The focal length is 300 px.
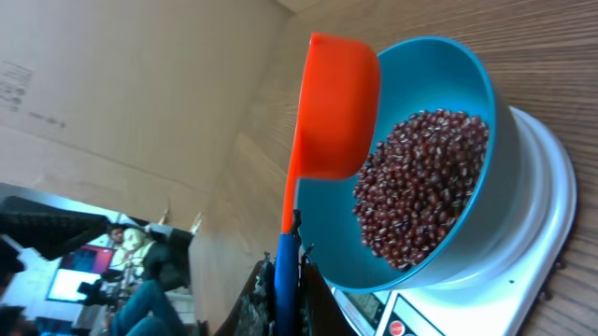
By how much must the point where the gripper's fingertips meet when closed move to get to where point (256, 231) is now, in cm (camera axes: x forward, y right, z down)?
(47.1, -7.4, 8.7)

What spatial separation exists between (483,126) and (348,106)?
0.138m

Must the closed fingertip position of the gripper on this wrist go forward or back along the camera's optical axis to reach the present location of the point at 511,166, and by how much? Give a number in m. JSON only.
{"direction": "forward", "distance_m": 0.049}

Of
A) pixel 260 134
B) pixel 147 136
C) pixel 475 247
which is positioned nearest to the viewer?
pixel 475 247

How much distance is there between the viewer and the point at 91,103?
0.821 metres

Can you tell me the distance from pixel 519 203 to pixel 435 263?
0.068 metres

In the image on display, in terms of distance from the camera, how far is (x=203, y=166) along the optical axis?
97.6 cm

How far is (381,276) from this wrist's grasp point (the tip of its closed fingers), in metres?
0.132

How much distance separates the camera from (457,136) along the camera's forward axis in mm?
211

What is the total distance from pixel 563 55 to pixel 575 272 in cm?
15.0

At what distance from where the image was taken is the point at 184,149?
37.04 inches

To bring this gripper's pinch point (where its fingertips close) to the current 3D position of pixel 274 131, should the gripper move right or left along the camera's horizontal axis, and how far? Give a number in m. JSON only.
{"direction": "left", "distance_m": 0.049}

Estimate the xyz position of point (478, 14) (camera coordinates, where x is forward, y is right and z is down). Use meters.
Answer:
(0.293, 0.178, -0.149)

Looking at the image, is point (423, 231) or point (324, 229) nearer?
point (423, 231)

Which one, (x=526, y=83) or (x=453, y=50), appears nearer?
(x=453, y=50)

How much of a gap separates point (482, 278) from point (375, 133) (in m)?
0.143

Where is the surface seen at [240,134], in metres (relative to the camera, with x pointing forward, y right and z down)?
(0.906, -0.167, -0.095)

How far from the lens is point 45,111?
79.6 centimetres

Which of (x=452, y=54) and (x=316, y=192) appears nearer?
(x=452, y=54)

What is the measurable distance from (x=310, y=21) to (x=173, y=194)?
2.176ft

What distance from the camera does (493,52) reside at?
26.4 cm

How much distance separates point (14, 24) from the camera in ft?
2.366

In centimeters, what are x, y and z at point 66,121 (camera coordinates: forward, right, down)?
(81.9, -62.5, -12.3)

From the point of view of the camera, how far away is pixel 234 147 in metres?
0.910

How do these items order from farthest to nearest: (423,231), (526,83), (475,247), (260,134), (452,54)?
(260,134) > (526,83) > (423,231) > (452,54) > (475,247)

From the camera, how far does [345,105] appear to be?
109 mm

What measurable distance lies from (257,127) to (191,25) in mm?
338
